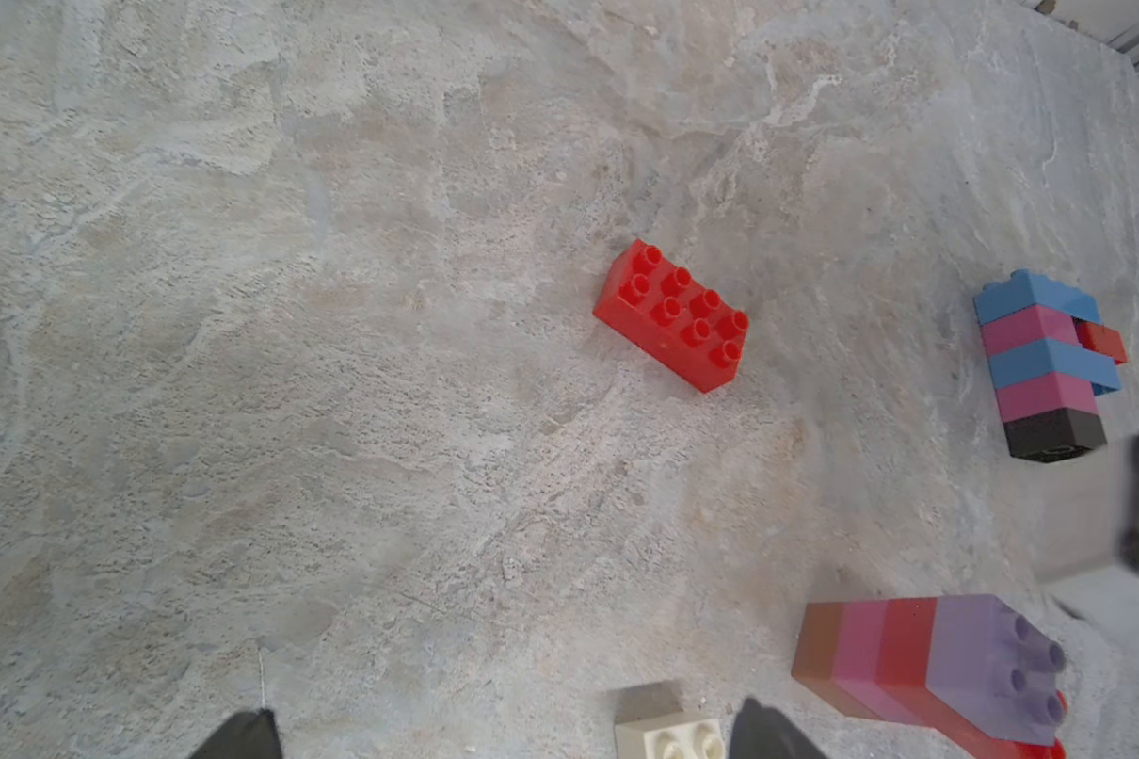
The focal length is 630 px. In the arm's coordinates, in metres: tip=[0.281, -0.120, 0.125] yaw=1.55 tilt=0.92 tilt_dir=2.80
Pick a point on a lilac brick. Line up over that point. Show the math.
Lilac brick: at (996, 660)
Going straight down, the gripper lands at: (365, 689)
Error right in the picture ≈ 0.180 m
Error up in the picture ≈ 0.007 m
Picture right, in the arm's axes = (cos(yaw), sin(yaw)) = (cos(1.55), sin(1.55)) = (0.021, 1.000)
Picture up, in the arm's axes = (-sin(yaw), cos(yaw)) = (-1.000, 0.021)
Move = error right * picture right + error up * picture up = 0.180 * (0.021, 1.000) + 0.007 * (-1.000, 0.021) = (-0.003, 0.180) m
New position = tip + move = (0.281, -0.120) + (-0.003, 0.180) = (0.278, 0.060) m
Distance to move = sqrt((-0.003)^2 + 0.180^2) = 0.180 m
Lined up already (within 0.02 m)? 0.180 >= 0.02, so no
